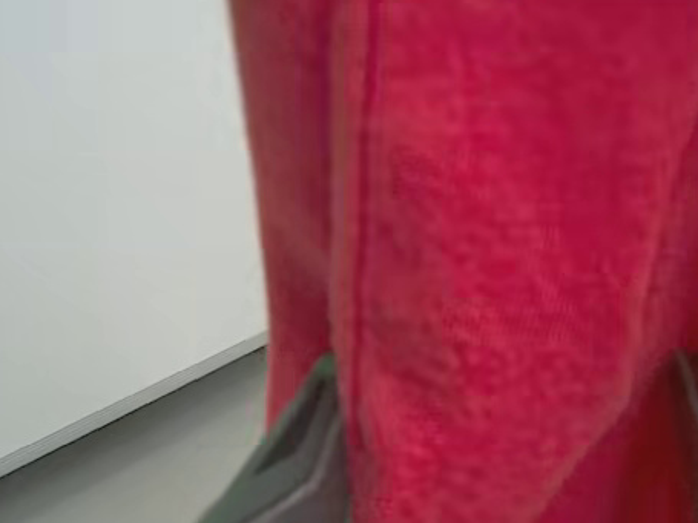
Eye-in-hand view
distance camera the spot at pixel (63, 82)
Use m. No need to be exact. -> From the viewpoint of this photo, the spot at pixel (63, 82) is 0.61 m away.
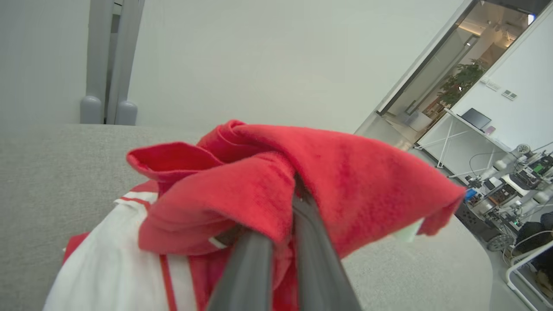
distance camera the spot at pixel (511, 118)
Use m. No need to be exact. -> From the viewpoint of this photo, the spot at pixel (511, 118) is 2.62 m away.
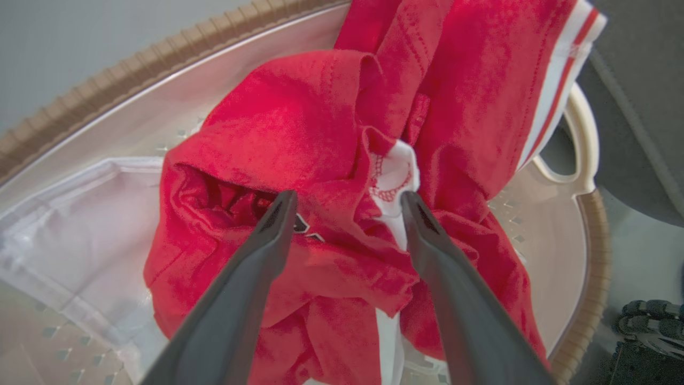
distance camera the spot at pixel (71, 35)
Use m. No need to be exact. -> From the viewpoint of this photo, the spot at pixel (71, 35) is 0.24 m away.
